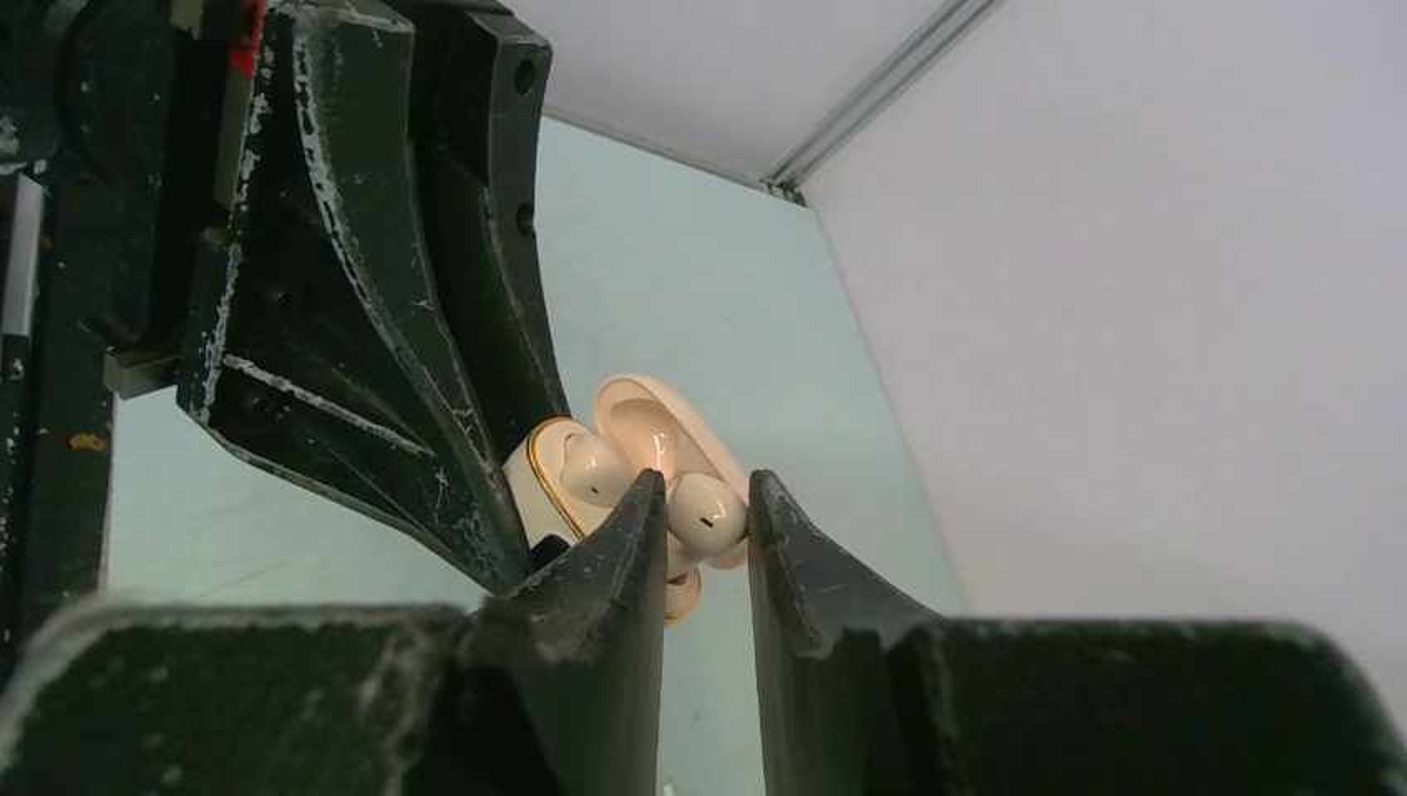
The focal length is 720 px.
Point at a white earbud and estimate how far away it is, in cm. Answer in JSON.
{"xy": [593, 468], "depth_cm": 15.2}
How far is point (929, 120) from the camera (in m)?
0.829
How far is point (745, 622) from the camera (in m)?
0.556
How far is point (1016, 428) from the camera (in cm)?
73.3
